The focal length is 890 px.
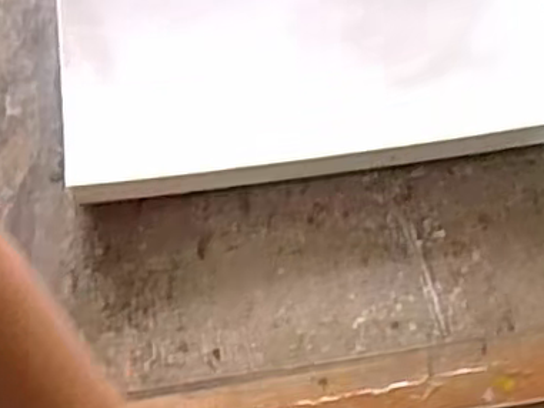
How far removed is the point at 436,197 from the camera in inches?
15.99

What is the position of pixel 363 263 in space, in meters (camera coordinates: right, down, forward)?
(0.040, 0.025, 0.389)

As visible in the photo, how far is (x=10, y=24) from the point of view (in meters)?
0.489

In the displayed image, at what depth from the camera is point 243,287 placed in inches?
15.11

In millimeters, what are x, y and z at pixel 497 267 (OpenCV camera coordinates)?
(98, 27, 385)

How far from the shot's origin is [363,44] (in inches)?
17.90

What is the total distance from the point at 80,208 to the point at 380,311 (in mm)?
142

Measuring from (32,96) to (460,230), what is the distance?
225 mm

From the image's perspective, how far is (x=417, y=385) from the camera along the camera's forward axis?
302 mm

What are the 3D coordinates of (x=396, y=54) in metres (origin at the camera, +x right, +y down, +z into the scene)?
(0.064, -0.076, 0.449)

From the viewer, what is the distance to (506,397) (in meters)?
0.298

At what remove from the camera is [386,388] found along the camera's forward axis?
30.2 centimetres

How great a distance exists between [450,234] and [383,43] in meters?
0.115

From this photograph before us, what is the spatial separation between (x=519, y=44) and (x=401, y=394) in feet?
0.728

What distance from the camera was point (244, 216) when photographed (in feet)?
1.319

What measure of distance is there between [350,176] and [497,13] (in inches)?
5.19

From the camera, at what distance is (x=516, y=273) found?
38.4cm
